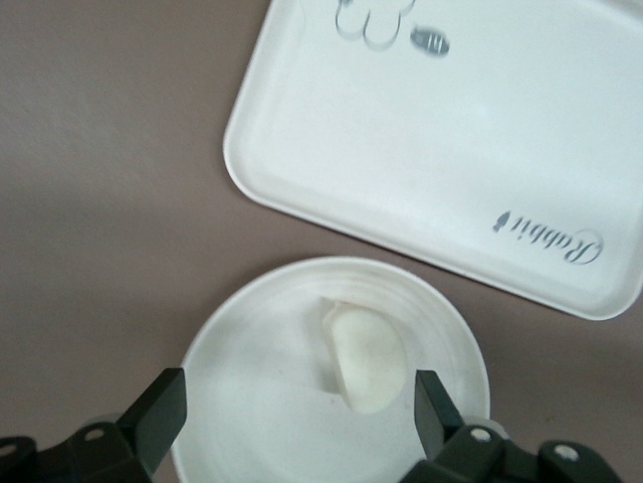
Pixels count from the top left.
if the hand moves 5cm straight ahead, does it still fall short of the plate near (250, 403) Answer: Yep
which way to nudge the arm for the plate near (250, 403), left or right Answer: From what I can see, left.
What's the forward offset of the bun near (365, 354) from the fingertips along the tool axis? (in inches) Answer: Still 2.3in.
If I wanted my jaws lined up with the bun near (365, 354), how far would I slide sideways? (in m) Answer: Roughly 0.033m right.
